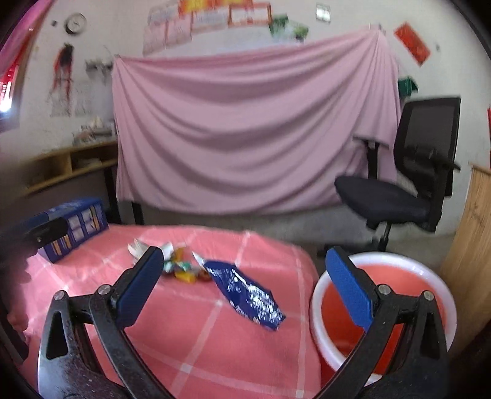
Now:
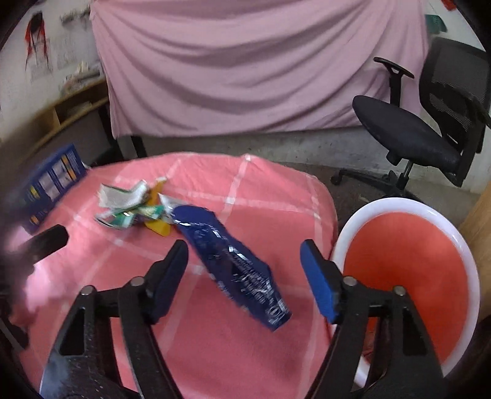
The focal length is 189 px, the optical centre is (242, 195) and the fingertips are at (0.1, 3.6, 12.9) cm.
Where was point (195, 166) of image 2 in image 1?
[209, 237]
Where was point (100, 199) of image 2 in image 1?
[132, 251]
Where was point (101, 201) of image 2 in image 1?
[134, 252]
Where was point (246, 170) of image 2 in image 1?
[247, 242]
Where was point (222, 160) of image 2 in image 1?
[228, 234]
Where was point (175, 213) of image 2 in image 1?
[209, 265]
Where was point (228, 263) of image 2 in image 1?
[244, 291]
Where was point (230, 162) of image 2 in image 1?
[234, 236]
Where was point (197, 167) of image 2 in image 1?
[210, 238]
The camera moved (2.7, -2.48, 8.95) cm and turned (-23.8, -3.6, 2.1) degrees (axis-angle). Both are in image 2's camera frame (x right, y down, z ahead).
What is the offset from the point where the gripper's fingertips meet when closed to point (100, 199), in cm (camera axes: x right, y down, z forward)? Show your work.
Same point in image 1: (132, 251)
Lens distortion: too large to triangulate
Depth by eye ≈ 19.7 cm
Right of the camera ≈ -18.6 cm
Down from the camera ≈ 0.5 cm
From the fingertips = (right, down, depth) - fingertips = (-18.6, 0.5, 19.7) - (0.1, 3.6, 12.9) = (-18.7, -3.1, 6.8) cm
Is that point where the fingertips would close? no
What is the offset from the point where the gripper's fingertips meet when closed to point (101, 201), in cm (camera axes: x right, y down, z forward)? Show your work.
Same point in image 1: (134, 252)
Lens distortion: too large to triangulate
Depth by eye ≈ 19.4 cm
Right of the camera ≈ -18.2 cm
Down from the camera ≈ 0.8 cm
From the fingertips = (right, down, depth) - fingertips = (-18.2, 0.8, 19.4) - (0.1, 3.6, 12.9) = (-18.3, -2.8, 6.5) cm
Is that point where the fingertips would close? no
